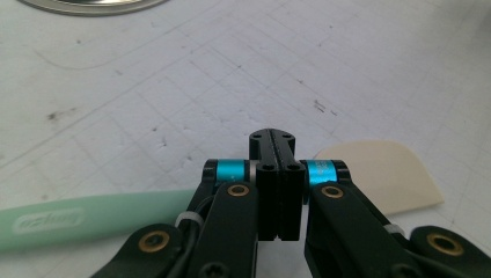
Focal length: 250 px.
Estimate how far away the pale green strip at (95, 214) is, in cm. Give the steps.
Real size: about 1.8 cm
Edge pixels: (93, 195), (99, 237)
Apparent size = sqrt((99 - 93)^2 + (237 - 195)^2) = 42 px
Depth = focal length * real size / apparent size = 250 * 1.8 / 42 = 10.7 cm
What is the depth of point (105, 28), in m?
0.169
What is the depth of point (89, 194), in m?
0.112
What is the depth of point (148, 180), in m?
0.119
